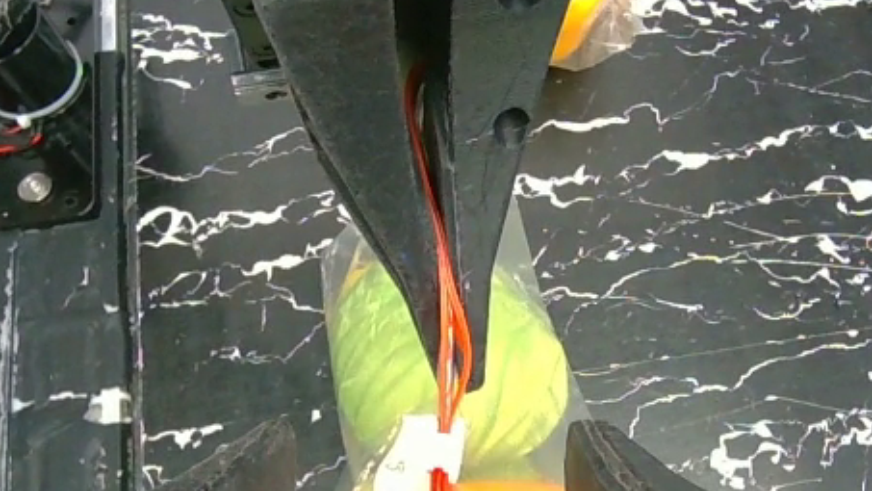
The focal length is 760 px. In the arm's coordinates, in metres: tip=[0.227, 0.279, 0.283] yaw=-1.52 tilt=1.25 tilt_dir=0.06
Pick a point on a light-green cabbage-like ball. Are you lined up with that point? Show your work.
Light-green cabbage-like ball: pixel (384, 374)
Where the gripper would land if lowered straight down: (438, 472)
Error right in the image ≈ -0.023 m
Error up in the image ≈ 0.053 m
Image right, in the arm's axes = (cos(yaw), sin(yaw)) = (cos(-1.52), sin(-1.52)) = (0.051, -0.999)
Image up, in the arm's axes = (-sin(yaw), cos(yaw)) = (0.999, 0.051)
Move = error right * image right + error up * image up = -0.023 * (0.051, -0.999) + 0.053 * (0.999, 0.051) = (0.052, 0.026) m
Target = tip + move = (0.227, 0.279) + (0.052, 0.026) = (0.279, 0.305) m
Distance to move = sqrt(0.052^2 + 0.026^2) = 0.058 m
Lined up (within 0.02 m)? 0.058 >= 0.02, so no
